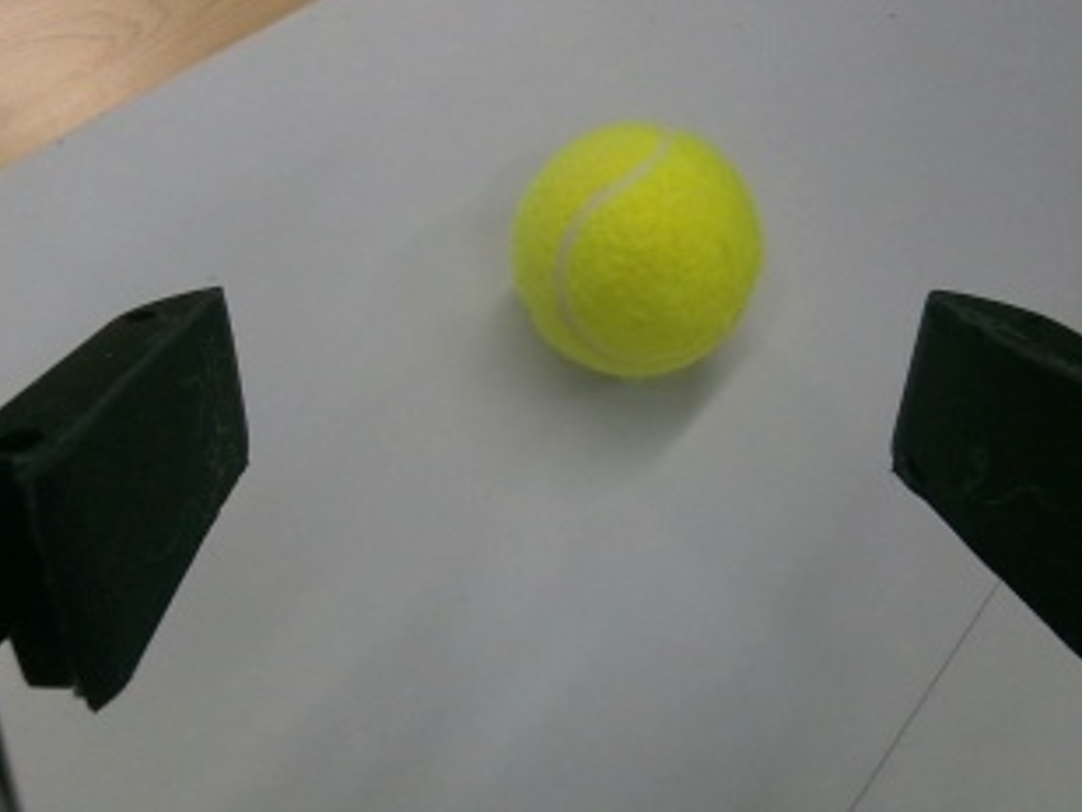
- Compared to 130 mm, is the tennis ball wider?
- Nope.
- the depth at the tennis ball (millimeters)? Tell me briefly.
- Around 176 mm.
